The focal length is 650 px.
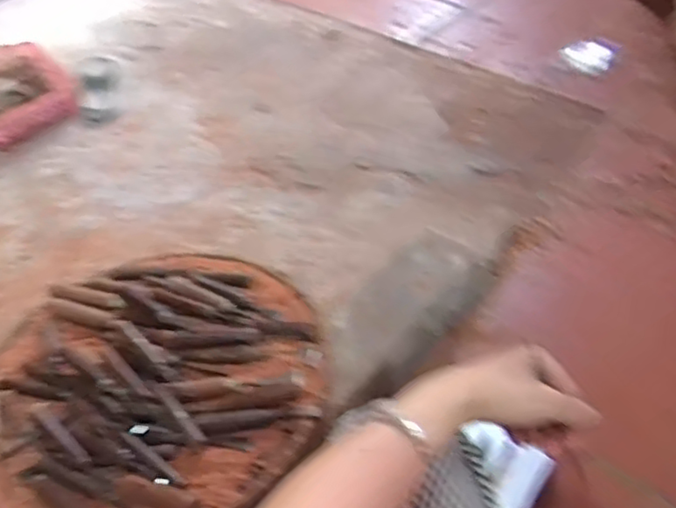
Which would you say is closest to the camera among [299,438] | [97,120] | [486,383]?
[486,383]

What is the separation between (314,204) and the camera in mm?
1219

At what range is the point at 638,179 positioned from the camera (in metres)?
1.29

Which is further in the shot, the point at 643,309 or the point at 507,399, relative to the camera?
the point at 643,309

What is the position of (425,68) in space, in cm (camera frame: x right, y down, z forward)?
(19.4, -42.6, 158.2)

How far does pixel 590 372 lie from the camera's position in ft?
3.58

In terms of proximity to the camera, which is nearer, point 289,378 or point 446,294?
point 289,378

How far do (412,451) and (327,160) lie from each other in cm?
93.5

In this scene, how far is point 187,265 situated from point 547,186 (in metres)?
0.69

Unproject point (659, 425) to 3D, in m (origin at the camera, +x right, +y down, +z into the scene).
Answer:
(0.472, 0.258, 1.021)

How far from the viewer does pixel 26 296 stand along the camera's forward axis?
1007 millimetres

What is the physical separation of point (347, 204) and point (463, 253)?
26.2 cm

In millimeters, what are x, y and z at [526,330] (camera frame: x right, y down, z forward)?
(309, 131, 1130)

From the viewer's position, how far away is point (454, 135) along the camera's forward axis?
1.41 metres

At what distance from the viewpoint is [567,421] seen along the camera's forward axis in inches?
19.58

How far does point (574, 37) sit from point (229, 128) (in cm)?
84.6

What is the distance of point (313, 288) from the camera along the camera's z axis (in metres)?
1.01

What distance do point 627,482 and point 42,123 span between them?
1.26 meters

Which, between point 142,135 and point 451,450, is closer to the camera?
point 451,450

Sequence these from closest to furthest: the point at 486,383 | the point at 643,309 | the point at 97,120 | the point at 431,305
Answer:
1. the point at 486,383
2. the point at 431,305
3. the point at 643,309
4. the point at 97,120

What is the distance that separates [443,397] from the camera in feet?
1.49

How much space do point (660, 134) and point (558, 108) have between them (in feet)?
0.66

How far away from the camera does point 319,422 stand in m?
0.79
